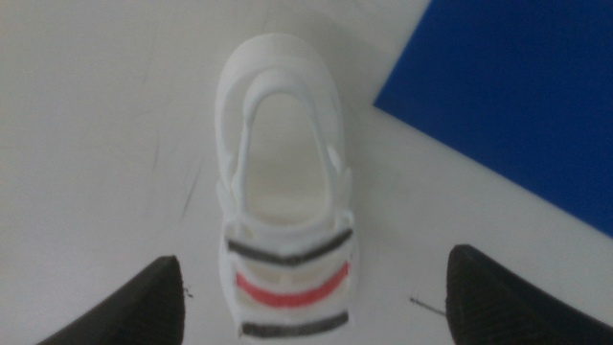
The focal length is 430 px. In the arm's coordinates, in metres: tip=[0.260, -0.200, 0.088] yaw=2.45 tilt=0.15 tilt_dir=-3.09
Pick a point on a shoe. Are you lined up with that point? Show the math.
Shoe: pixel (288, 248)
Where the gripper would land: (303, 205)
Offset right in the picture ≈ -0.007 m
Offset up in the picture ≈ -0.011 m
Picture right, in the arm's axes = (cos(yaw), sin(yaw)) = (cos(2.45), sin(2.45)) = (-0.770, 0.638)
Picture up, in the arm's axes = (-sin(yaw), cos(yaw)) = (-0.638, -0.770)
Move = offset right * picture right + offset up * picture up = -0.007 * (-0.770, 0.638) + (-0.011) * (-0.638, -0.770) = (0.012, 0.004) m
Goal = tip + move = (0.260, -0.200) + (0.012, 0.004) = (0.272, -0.196) m
Distance to move = sqrt(0.012^2 + 0.004^2) = 0.013 m
Lined up (within 0.02 m)? 0.013 < 0.02, so yes
